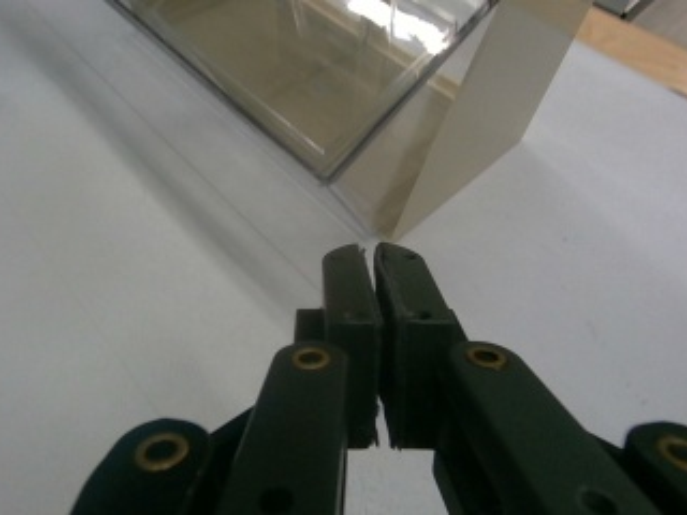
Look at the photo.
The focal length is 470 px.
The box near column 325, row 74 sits 321 mm from the camera.
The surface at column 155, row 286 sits 228 mm from the camera.
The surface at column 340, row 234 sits 253 mm from the camera.
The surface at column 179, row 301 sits 225 mm from the camera.
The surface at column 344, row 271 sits 98 mm from the camera.
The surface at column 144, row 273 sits 232 mm from the camera.
